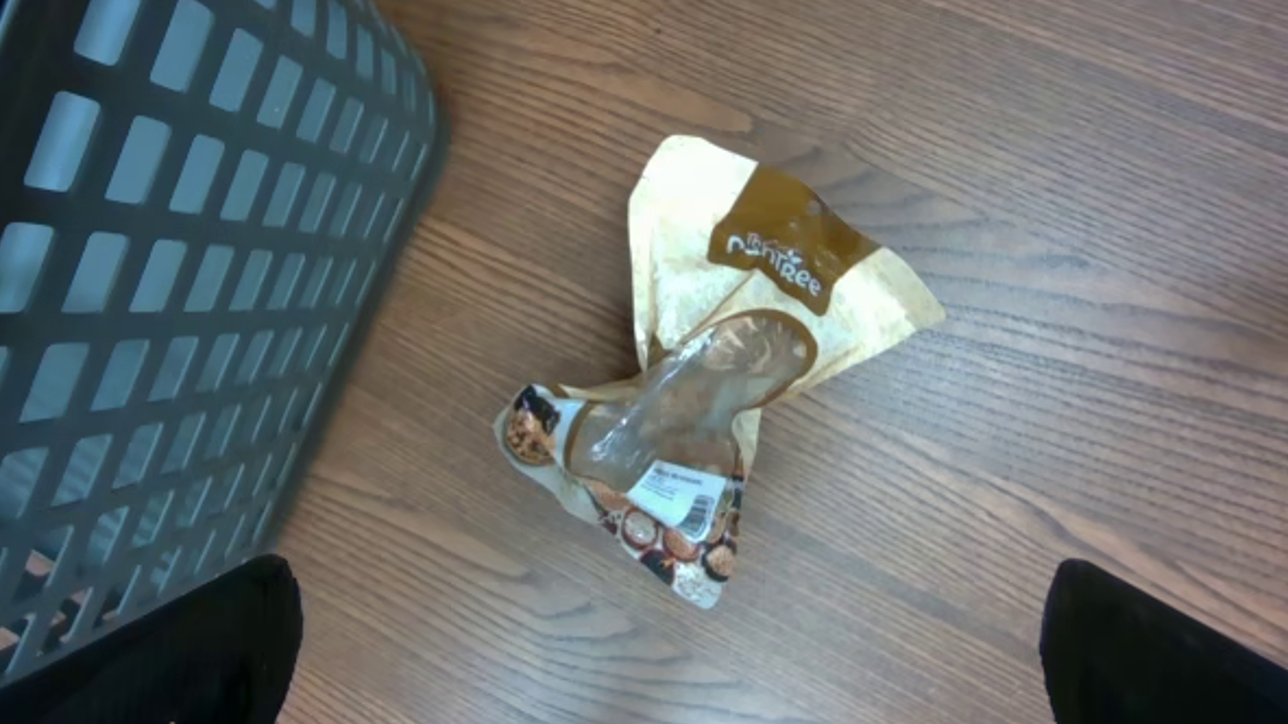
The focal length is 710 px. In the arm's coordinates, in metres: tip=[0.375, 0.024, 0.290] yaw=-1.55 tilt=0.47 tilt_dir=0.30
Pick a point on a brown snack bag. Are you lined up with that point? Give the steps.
Brown snack bag: at (774, 299)
Where the gripper would land: (731, 416)
Error right in the picture ~ 0.020 m
Error up in the picture ~ 0.056 m
Picture right, in the arm's axes = (cos(yaw), sin(yaw)) = (cos(-1.55), sin(-1.55)) = (0.021, -1.000)
Picture up, in the arm's axes = (-sin(yaw), cos(yaw)) = (1.000, 0.021)
Move = error right * picture right + error up * picture up = 0.020 * (0.021, -1.000) + 0.056 * (1.000, 0.021) = (0.056, -0.019) m
Target = tip + move = (0.375, 0.024) + (0.056, -0.019) = (0.431, 0.005) m
Distance to move = sqrt(0.056**2 + (-0.019)**2) = 0.059 m
Lined up (within 0.02 m)? 0.059 >= 0.02, so no
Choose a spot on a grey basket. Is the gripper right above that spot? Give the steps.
Grey basket: at (208, 147)
Where the gripper would land: (731, 416)
Error right in the picture ~ -0.174 m
Error up in the picture ~ 0.100 m
Picture right, in the arm's axes = (cos(yaw), sin(yaw)) = (cos(-1.55), sin(-1.55)) = (0.021, -1.000)
Picture up, in the arm's axes = (-sin(yaw), cos(yaw)) = (1.000, 0.021)
Move = error right * picture right + error up * picture up = -0.174 * (0.021, -1.000) + 0.100 * (1.000, 0.021) = (0.096, 0.176) m
Target = tip + move = (0.375, 0.024) + (0.096, 0.176) = (0.471, 0.200) m
Distance to move = sqrt(0.096**2 + 0.176**2) = 0.200 m
Lined up (within 0.02 m)? 0.200 >= 0.02, so no
